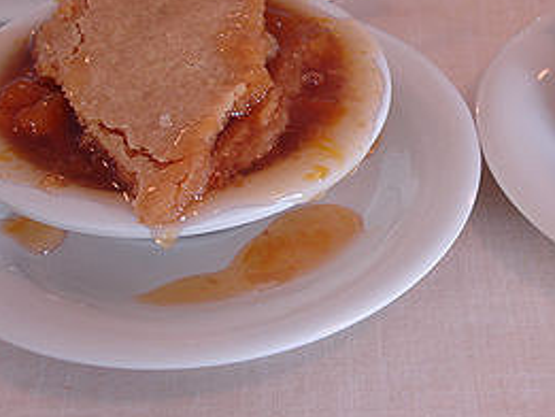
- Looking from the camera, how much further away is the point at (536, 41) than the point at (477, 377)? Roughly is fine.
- ~9 centimetres
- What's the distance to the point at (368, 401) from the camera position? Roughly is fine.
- ~34 centimetres
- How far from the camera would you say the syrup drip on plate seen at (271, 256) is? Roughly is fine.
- ~36 centimetres
